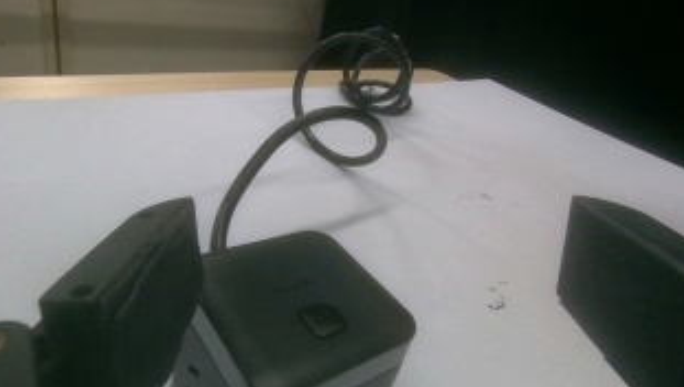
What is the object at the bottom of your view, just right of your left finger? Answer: A dark, box-shaped device with a button on top
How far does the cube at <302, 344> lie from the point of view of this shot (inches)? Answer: About 5.3 inches.
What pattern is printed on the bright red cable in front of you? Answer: The cable isn't red; it's dark and plain.
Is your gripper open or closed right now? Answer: Open
